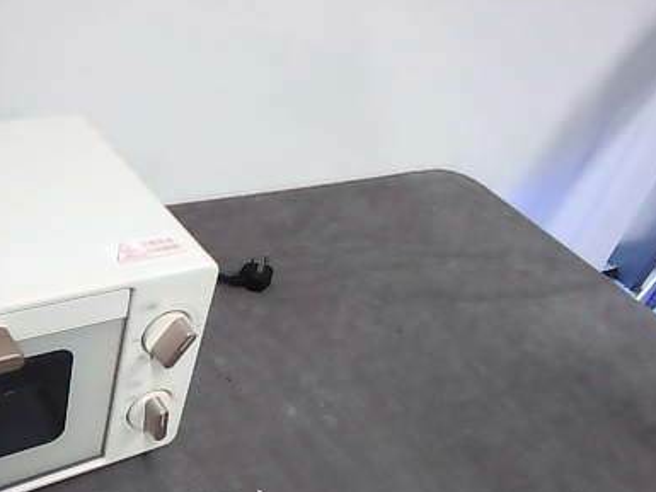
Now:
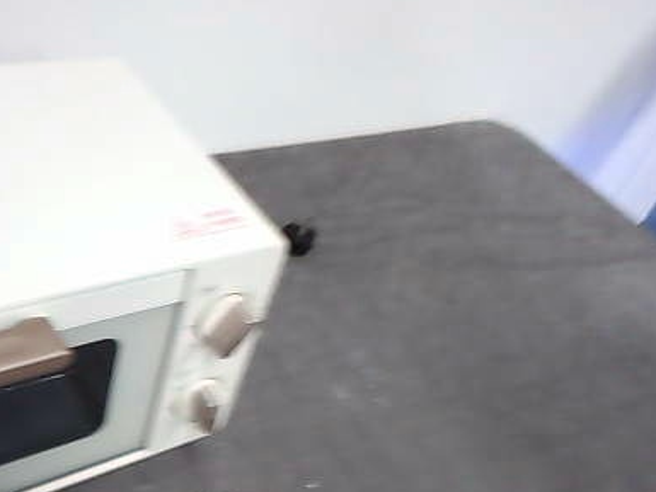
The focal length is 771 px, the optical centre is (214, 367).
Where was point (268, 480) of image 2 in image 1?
[220, 487]
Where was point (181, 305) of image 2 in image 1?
[126, 320]
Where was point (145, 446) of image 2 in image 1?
[105, 454]
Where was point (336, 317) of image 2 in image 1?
[290, 344]
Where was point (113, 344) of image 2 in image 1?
[69, 356]
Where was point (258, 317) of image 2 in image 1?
[198, 332]
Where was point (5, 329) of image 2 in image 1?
out of view
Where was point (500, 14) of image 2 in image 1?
[442, 73]
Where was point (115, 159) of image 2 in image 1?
[70, 198]
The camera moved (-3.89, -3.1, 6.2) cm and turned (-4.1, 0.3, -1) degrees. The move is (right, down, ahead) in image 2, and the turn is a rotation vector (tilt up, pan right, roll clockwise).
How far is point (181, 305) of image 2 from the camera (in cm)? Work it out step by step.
In image 1: (126, 320)
Lens distortion: small
Without the rotation = (126, 320) rotated by (4.1, -0.3, 1) degrees = (123, 263)
Shift in x = 123 - 181 = -58 px
Pixels from centre = 123 - 214 = -91 px
Depth = (focal length * move right - pixels from centre * move ahead) / shift = (771 * (-3.89) - (-91) * 6.2) / (-58) = (-2999.19 - (-564.2)) / (-58) = -2434.99 / (-58) = 42.0 cm
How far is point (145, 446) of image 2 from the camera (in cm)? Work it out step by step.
In image 1: (105, 454)
Lens distortion: small
Without the rotation = (105, 454) rotated by (4.1, -0.3, 1) degrees = (100, 397)
Shift in y = 397 - 446 = -49 px
Pixels from centre = 397 - 367 = 30 px
Depth = (focal length * move down - pixels from centre * move ahead) / shift = (771 * (-3.1) - 30 * 6.2) / (-49) = (-2390.1 - 186) / (-49) = -2576.1 / (-49) = 52.6 cm
